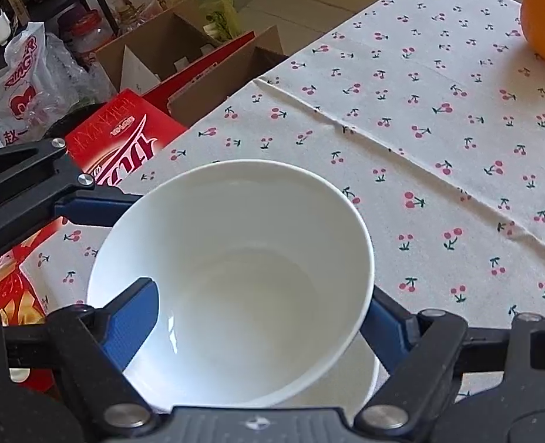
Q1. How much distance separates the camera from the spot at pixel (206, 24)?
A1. Roughly 1294 mm from the viewpoint.

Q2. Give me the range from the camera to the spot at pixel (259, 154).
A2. It's roughly 369 mm from the lens.

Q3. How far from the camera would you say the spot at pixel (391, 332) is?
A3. The spot at pixel (391, 332) sits about 111 mm away.

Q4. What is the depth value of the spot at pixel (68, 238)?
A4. I'd estimate 361 mm.

